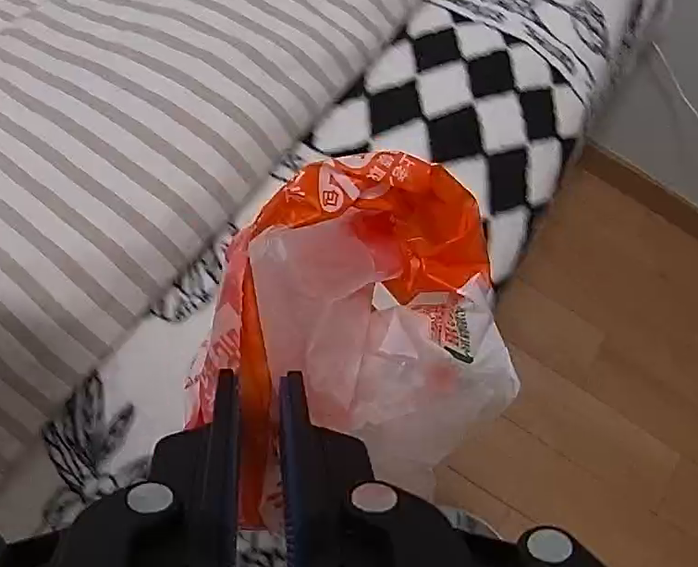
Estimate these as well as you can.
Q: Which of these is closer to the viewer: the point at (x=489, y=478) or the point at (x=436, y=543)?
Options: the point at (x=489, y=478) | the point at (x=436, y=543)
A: the point at (x=436, y=543)
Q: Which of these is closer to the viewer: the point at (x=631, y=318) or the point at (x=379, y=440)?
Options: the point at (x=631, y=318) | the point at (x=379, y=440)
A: the point at (x=379, y=440)
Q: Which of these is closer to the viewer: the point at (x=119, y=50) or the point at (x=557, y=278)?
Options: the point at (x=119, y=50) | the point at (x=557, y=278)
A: the point at (x=119, y=50)
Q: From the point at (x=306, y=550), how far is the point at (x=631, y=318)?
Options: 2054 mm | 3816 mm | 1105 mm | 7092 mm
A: 1105 mm
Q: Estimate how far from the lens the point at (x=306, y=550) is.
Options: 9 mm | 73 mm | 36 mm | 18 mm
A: 73 mm
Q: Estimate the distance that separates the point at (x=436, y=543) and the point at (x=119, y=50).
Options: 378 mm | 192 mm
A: 378 mm
